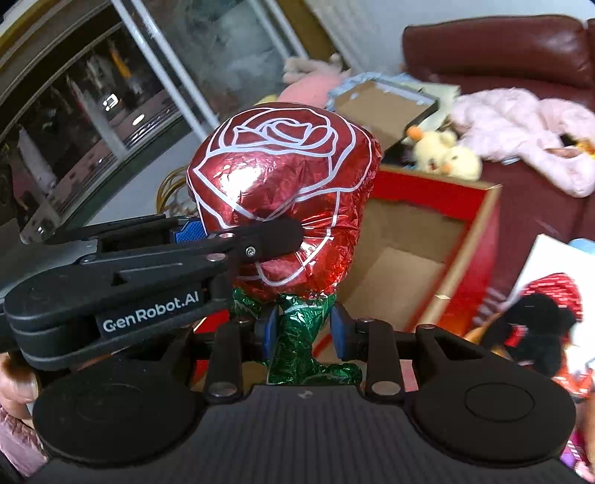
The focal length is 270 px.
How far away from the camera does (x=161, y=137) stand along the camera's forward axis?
2.262m

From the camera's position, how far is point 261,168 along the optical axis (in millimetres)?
138

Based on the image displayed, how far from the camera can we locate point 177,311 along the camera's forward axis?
0.269 feet

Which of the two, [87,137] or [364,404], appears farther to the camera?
[87,137]

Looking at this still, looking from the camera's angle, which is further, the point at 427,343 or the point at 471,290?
the point at 471,290

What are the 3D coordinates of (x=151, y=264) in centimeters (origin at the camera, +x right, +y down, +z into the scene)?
(-5.1, 0.7, 8.3)

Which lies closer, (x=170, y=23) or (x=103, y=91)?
(x=170, y=23)

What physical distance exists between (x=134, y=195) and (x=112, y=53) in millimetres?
1380

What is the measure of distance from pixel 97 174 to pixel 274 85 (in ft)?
5.988

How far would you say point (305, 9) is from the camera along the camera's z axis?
115.6 cm

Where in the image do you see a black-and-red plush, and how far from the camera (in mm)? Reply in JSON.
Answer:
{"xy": [535, 328], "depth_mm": 225}

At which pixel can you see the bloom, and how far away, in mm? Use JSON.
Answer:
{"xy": [283, 194], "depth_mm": 142}

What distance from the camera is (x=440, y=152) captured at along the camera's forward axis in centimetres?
64.7

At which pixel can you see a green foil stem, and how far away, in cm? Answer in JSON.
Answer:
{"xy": [298, 335], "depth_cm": 13.1}

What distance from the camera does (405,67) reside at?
114.7cm

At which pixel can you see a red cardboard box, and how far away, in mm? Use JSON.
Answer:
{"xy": [420, 261], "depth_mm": 541}

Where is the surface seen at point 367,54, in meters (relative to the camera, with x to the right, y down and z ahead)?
(0.340, -1.046, 1.280)

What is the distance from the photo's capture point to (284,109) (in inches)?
5.81

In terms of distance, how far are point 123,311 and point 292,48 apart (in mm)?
1789

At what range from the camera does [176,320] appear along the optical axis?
0.080m

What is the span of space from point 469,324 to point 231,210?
1.433 feet
